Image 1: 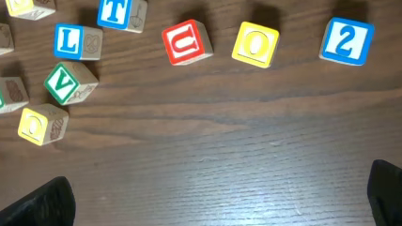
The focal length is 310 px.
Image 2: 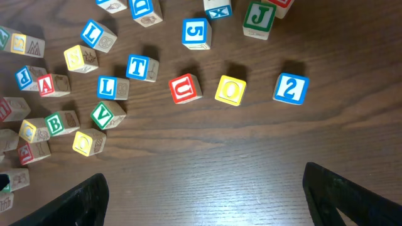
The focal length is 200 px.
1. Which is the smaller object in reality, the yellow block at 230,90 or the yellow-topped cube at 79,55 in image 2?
yellow block
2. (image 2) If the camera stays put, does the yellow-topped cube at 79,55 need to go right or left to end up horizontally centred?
right
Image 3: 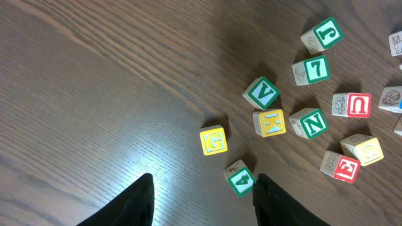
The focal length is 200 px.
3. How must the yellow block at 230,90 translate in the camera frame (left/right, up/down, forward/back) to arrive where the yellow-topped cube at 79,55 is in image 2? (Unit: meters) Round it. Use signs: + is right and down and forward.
-0.21, -0.06, 0.05
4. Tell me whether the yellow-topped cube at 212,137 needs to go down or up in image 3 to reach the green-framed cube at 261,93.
up
